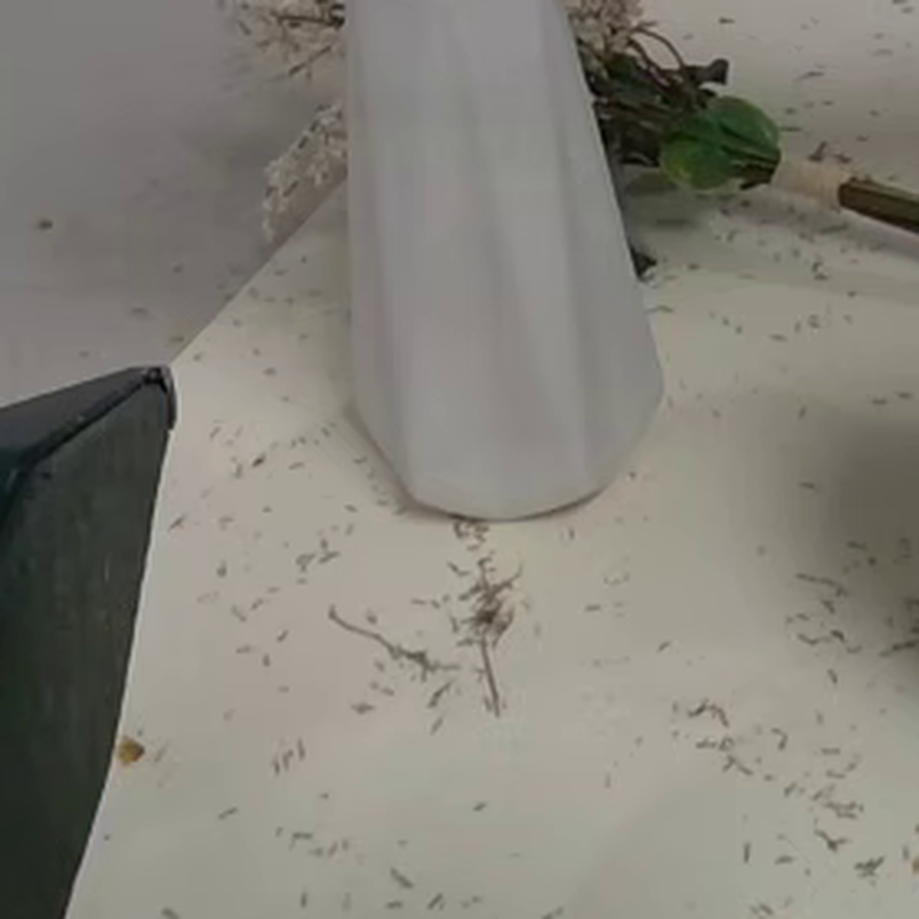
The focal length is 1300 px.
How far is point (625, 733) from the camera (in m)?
0.252
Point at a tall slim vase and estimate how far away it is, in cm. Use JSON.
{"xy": [507, 346], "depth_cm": 27.4}
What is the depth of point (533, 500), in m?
0.294
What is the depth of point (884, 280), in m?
0.356
